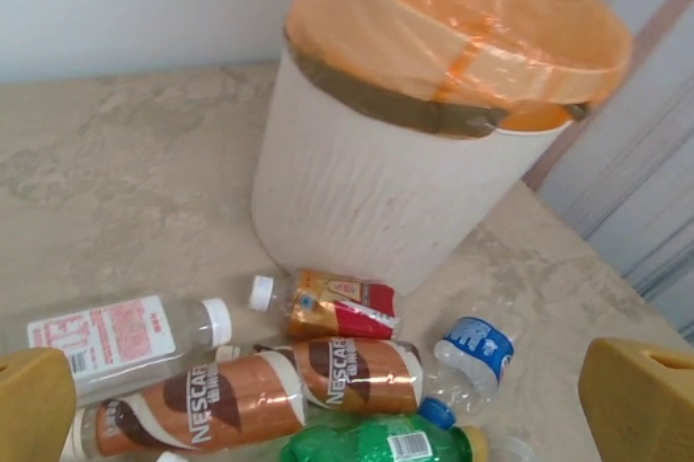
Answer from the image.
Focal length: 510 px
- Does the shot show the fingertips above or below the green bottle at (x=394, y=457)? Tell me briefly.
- In the shot, the fingertips are above the green bottle at (x=394, y=457).
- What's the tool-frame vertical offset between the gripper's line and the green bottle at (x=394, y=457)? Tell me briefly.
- A correction of 10.1 inches down.
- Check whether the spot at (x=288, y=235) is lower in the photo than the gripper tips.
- No.
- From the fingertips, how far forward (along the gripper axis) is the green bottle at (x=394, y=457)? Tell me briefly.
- 6.4 inches ahead.
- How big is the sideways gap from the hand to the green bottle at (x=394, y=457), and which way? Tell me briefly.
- 2.0 inches to the right, approximately.
